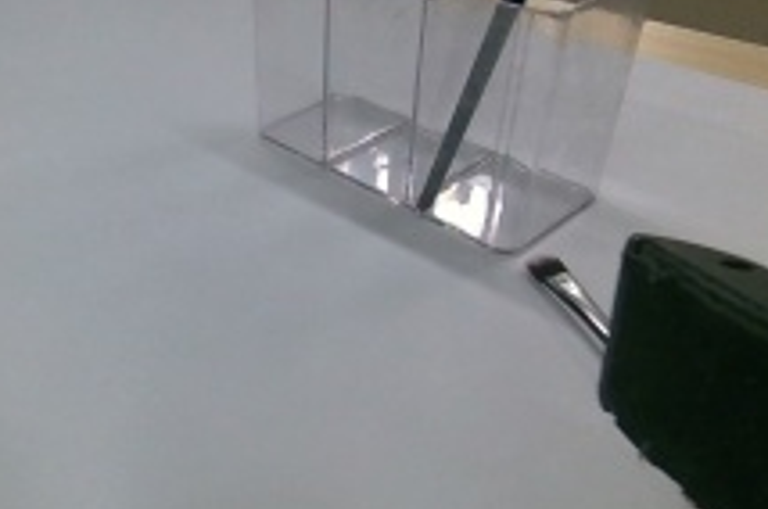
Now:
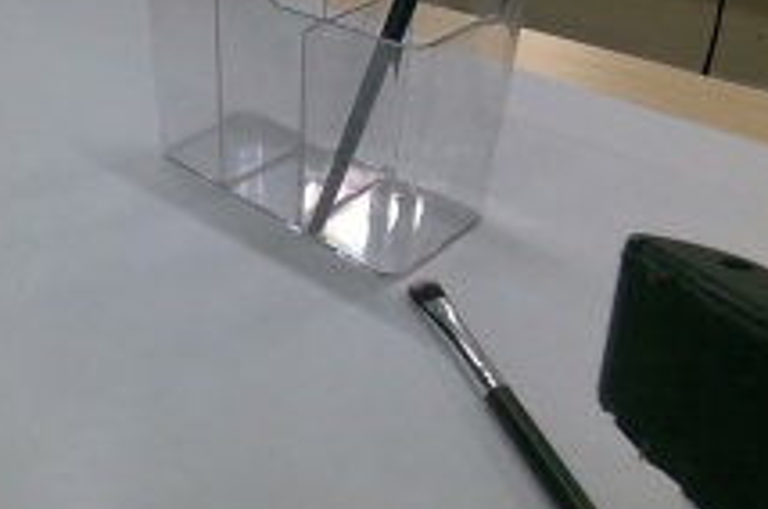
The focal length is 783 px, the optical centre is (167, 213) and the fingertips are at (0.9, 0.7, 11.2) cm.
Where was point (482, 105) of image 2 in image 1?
[607, 77]
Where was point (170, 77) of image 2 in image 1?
[270, 54]
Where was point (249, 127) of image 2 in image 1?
[346, 108]
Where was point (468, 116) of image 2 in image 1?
[591, 88]
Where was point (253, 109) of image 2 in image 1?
[351, 90]
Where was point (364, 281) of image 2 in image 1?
[479, 257]
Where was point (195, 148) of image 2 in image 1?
[295, 126]
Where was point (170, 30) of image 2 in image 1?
[273, 5]
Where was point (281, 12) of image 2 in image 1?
out of view
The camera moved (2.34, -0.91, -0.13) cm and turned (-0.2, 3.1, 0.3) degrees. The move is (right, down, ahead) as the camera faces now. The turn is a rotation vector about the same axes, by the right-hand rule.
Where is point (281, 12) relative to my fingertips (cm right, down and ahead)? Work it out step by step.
Same point in image 1: out of view, so can't triangulate
Depth ≈ 24.9 cm
Right of the camera = (x - centre x) * depth / focal length = (281 - 167) * 24.9 / 783 = 3.6 cm
Down from the camera = (y - centre y) * depth / focal length = (12 - 213) * 24.9 / 783 = -6.4 cm
From the fingertips = (right, down, depth) - fingertips = (3.6, -6.4, 24.9) - (0.9, 0.7, 11.2) = (2.7, -7.1, 13.7) cm
Between the fingers? no
